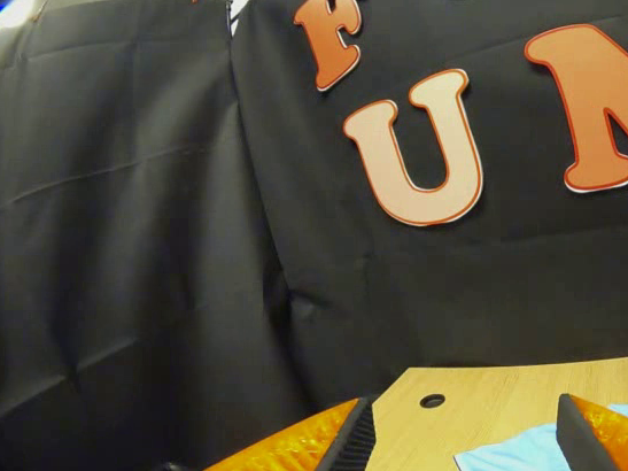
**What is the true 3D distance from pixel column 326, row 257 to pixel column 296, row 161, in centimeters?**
28.4 cm

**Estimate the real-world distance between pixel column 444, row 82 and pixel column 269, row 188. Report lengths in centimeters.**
55.0 cm

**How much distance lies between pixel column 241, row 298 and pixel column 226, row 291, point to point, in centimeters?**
4.3 cm

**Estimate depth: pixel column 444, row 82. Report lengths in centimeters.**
60.8 cm

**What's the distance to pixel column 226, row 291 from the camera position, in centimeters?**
91.0 cm

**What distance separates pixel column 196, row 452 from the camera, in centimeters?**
77.0 cm

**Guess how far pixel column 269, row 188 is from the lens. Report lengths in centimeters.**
98.8 cm

